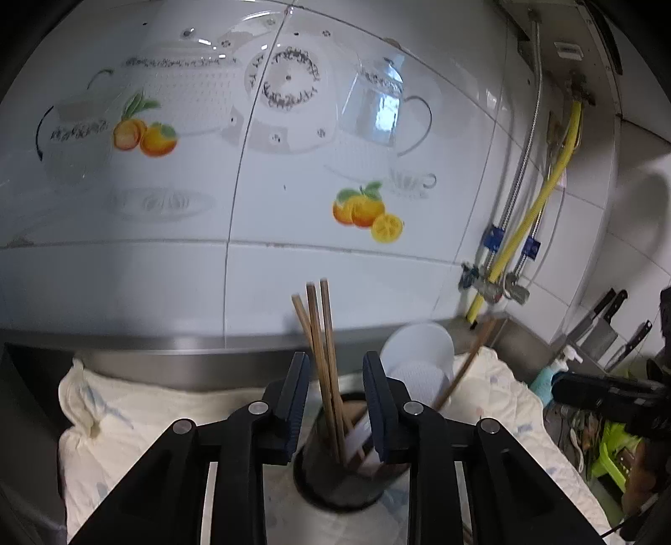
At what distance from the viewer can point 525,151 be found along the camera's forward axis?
0.275 metres

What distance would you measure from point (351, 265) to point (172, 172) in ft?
0.711

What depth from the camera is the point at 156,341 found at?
22.6 cm

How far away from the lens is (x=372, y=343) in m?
0.348

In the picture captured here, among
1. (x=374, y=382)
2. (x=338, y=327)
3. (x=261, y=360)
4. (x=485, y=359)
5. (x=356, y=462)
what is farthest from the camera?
(x=485, y=359)

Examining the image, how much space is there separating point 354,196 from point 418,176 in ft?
0.296

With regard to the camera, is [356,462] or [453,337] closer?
[356,462]

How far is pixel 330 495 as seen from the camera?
195 millimetres

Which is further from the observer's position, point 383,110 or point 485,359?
point 485,359

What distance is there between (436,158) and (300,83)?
0.614 feet

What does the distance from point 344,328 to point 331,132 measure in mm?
242

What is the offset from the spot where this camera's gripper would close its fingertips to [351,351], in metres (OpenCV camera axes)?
(0.020, 0.045, 0.205)

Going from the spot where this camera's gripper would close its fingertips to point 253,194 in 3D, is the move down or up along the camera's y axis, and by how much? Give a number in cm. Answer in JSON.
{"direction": "up", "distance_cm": 12.2}

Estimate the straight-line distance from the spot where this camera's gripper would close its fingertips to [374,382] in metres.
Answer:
0.036

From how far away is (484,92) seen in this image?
24.6 cm

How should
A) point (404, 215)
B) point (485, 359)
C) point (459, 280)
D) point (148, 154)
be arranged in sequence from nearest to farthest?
1. point (148, 154)
2. point (404, 215)
3. point (459, 280)
4. point (485, 359)

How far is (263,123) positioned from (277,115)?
0.048 ft

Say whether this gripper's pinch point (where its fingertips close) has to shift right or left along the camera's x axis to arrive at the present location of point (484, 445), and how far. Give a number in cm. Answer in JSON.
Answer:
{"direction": "right", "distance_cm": 4.4}

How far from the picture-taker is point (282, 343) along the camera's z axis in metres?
0.287

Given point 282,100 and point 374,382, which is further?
point 282,100

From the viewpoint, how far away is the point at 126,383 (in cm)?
20.4

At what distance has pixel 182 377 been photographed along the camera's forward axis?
9.45 inches

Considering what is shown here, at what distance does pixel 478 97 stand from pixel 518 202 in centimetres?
23.8

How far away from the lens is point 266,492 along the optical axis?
21.1 centimetres

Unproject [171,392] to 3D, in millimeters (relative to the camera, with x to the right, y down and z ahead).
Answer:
(-188, 116, 235)

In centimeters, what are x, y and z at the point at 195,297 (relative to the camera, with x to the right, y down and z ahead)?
(-14.4, 0.6, 23.6)

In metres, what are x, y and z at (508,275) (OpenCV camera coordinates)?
(0.356, -0.033, 0.451)
